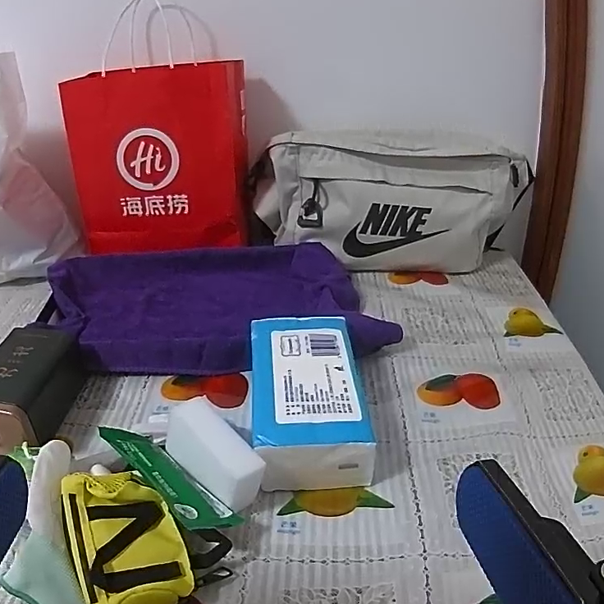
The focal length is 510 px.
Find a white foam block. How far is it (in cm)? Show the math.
Pixel: (207, 444)
Endpoints: (170, 409), (254, 497)
Apparent span = sqrt((254 - 170)**2 + (497 - 409)**2) = 122 px
Real span ~ 8.9 cm
Distance from the camera = focal length * real span / apparent span = 510 * 8.9 / 122 = 37.2 cm
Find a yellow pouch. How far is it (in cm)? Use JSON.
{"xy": [125, 540], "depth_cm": 29.7}
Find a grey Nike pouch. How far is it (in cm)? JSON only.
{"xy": [389, 199], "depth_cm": 61.5}
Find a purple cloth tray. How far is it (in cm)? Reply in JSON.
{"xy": [175, 310], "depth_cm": 60.0}
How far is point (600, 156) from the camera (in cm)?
57.6
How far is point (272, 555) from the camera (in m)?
0.33
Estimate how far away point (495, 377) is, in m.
0.47
